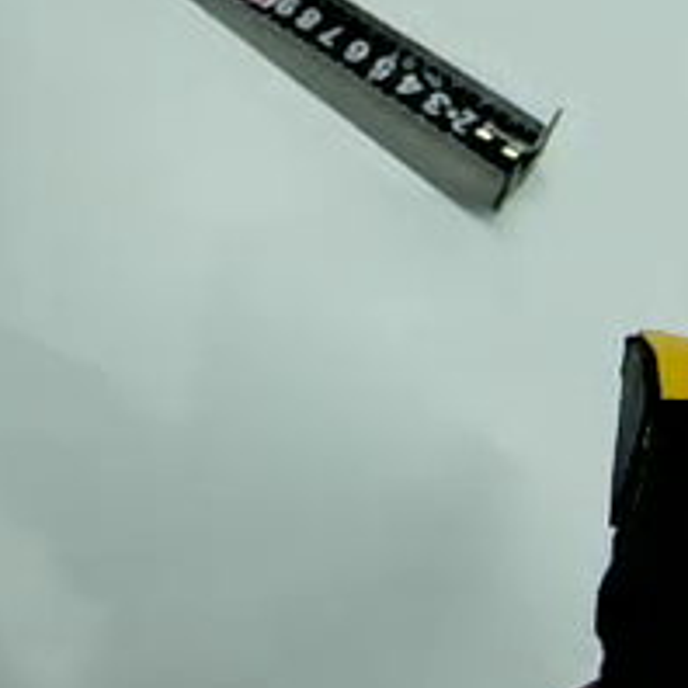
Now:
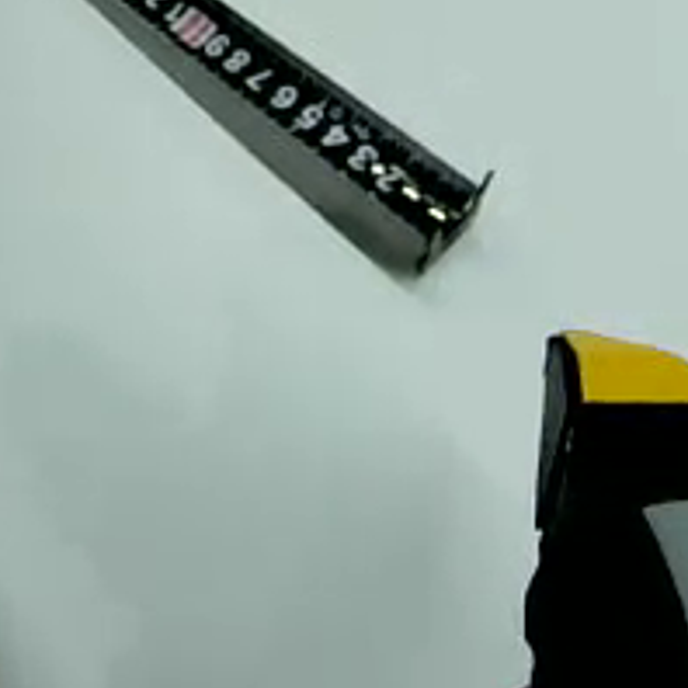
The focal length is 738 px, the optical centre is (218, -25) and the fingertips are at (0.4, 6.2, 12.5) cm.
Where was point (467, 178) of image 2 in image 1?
[536, 118]
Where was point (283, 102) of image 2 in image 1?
[356, 55]
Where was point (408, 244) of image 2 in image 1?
[486, 182]
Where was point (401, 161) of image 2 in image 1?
[473, 105]
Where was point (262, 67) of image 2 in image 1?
[333, 24]
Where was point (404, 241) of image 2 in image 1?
[483, 178]
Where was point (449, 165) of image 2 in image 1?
[519, 107]
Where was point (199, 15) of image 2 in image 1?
out of view
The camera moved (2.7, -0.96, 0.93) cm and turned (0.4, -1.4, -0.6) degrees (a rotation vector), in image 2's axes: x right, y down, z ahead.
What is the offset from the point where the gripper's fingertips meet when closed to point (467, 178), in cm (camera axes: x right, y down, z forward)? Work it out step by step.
Match in image 1: (536, 118)
Lens distortion: too large to triangulate
Depth by eye ≈ 18.9 cm
Right of the camera ≈ 6.8 cm
Down from the camera ≈ 5.6 cm
From the fingertips = (right, down, depth) − fingertips = (6.8, 5.6, 18.9) − (0.4, 6.2, 12.5) = (6.4, -0.6, 6.4) cm
Between the fingers? no
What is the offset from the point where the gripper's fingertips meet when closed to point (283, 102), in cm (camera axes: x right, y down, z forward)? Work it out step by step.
Match in image 1: (356, 55)
Lens distortion: small
With the camera's turn undone = (356, 55) rotated by (-0.4, 1.4, 0.6) degrees = (374, 62)
Shift in x = 374 − 283 = 91 px
Pixels from centre = 374 − 218 = 156 px
Depth = (focal length × move right − pixels from centre × move ahead) ÷ shift = (738 × 2.7 − 156 × 0.93) ÷ 91 = (1992.6 − 145.08) ÷ 91 = 1847.52 ÷ 91 = 20.3 cm
Right of the camera = (x − centre x) × depth ÷ focal length = (283 − 218) × 20.3 ÷ 738 = 1.8 cm
Down from the camera = (y − centre y) × depth ÷ focal length = (102 − (-25)) × 20.3 ÷ 738 = 3.5 cm
From the fingertips = (right, down, depth) − fingertips = (1.8, 3.5, 20.3) − (0.4, 6.2, 12.5) = (1.4, -2.7, 7.8) cm
Between the fingers? no
